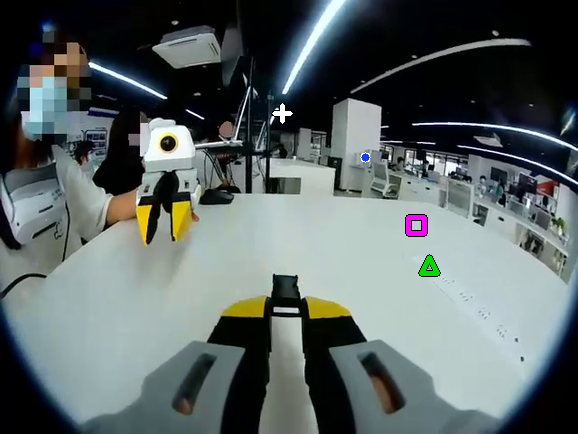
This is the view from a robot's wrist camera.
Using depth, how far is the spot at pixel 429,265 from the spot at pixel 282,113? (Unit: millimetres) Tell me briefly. ~6016mm
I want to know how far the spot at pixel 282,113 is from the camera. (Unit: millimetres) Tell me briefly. 5262mm or so.
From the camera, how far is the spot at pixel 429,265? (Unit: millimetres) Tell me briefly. Estimated at 234mm.
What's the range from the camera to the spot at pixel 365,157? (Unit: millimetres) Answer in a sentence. Its depth is about 3928mm.
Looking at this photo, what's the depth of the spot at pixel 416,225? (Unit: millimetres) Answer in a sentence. It's 411mm away.
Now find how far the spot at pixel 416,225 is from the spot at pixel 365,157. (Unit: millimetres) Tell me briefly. ~4031mm
